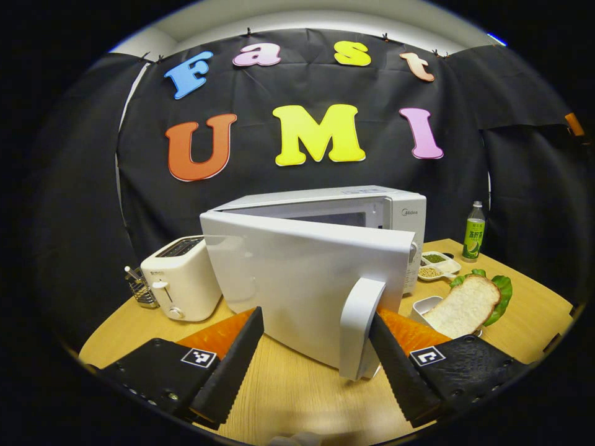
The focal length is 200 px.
the microwave door near x=300, y=279 distance from lens:
175 mm
the door handle near x=360, y=325 depth (from camera):
111 mm
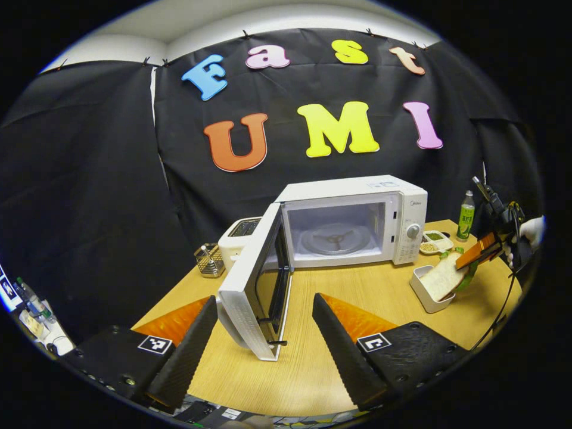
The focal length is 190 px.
point x=357, y=127 distance from lens:
740 mm
point x=419, y=192 depth (from camera):
377 mm
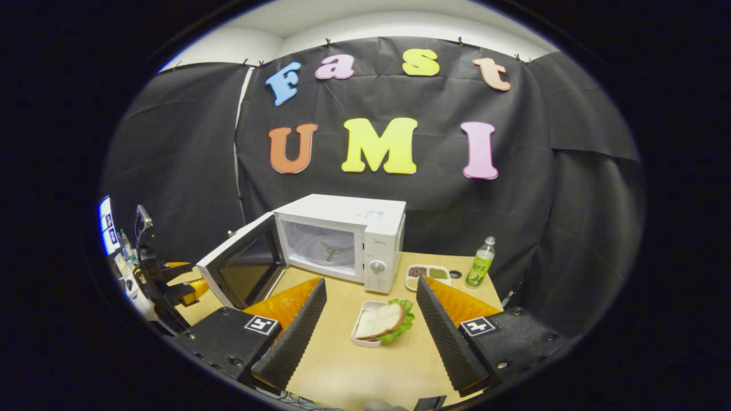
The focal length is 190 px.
the green bottle near x=480, y=262 distance from lens:
458 mm
the microwave oven near x=342, y=240 depth (from camera):
625 mm
